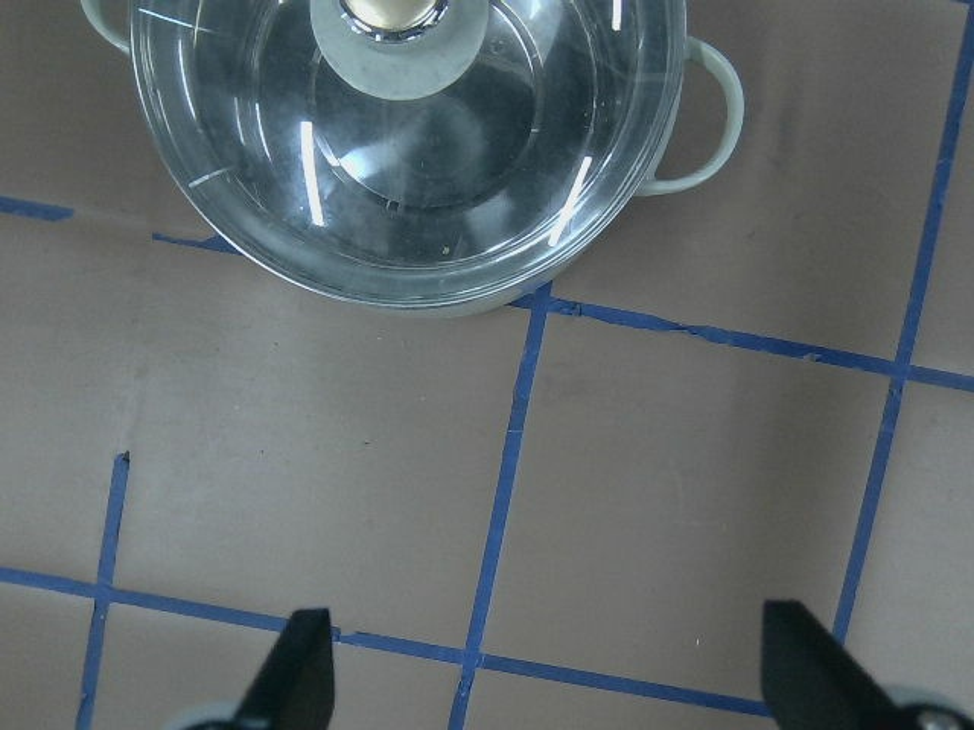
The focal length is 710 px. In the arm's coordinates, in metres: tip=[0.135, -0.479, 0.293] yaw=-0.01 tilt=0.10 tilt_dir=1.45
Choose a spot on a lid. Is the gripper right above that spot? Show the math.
Lid: pixel (397, 152)
Spot straight below the gripper: (505, 451)
Gap right in the picture ≈ -0.060 m
Gap up in the picture ≈ 0.179 m
Picture right, in the arm's axes = (cos(yaw), sin(yaw)) = (cos(-0.01), sin(-0.01)) = (1.000, -0.010)
Picture up, in the arm's axes = (-sin(yaw), cos(yaw)) = (0.010, 1.000)
Move = gap right × picture right + gap up × picture up = -0.060 × (1.000, -0.010) + 0.179 × (0.010, 1.000) = (-0.058, 0.180) m
Goal = tip + move = (0.135, -0.479) + (-0.058, 0.180) = (0.077, -0.299) m
Length of the move = √((-0.058)² + 0.180²) = 0.189 m
Lined up (within 0.02 m)? 0.189 ≥ 0.02, so no
